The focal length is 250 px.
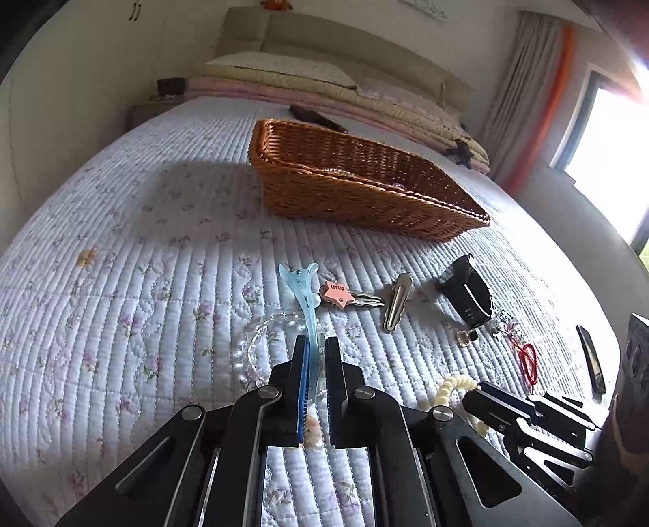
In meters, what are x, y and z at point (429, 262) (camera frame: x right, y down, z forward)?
(0.121, -0.016, 0.256)

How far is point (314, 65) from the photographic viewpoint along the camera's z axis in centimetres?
89.7

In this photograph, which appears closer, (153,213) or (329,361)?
(329,361)

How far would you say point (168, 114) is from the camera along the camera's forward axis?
0.47 m

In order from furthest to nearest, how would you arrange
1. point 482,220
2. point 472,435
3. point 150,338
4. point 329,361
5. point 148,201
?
point 482,220 > point 148,201 > point 150,338 > point 329,361 > point 472,435

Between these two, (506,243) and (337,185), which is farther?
(506,243)

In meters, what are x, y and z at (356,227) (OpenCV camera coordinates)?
(0.040, -0.053, 0.262)

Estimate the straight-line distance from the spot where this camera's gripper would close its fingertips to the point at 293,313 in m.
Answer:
0.04

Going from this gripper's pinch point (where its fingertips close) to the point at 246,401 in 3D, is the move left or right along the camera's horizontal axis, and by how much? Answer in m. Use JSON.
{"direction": "left", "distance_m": 0.023}

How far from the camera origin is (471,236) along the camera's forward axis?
0.36m

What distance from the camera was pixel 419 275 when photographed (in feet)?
0.77

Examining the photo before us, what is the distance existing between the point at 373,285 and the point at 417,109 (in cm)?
129.3

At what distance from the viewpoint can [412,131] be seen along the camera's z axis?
1.06 m

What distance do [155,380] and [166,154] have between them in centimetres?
32.8

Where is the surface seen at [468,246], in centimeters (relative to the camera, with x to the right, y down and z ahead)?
(22.4, -4.6, 32.5)

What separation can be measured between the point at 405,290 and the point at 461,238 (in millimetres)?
209

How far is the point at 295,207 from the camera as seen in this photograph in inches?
8.80

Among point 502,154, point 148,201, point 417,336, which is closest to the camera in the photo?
point 417,336

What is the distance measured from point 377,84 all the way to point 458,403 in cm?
140.7

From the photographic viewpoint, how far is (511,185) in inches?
59.89

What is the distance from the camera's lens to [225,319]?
0.15m

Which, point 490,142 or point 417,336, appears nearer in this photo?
point 417,336

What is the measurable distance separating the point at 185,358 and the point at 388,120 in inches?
50.15

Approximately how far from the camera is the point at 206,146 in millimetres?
331

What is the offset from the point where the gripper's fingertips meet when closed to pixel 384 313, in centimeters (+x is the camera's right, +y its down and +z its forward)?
(5.1, -0.7, 5.7)

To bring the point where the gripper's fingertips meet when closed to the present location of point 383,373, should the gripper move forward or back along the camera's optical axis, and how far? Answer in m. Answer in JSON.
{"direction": "forward", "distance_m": 0.019}

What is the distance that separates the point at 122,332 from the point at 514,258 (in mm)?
573
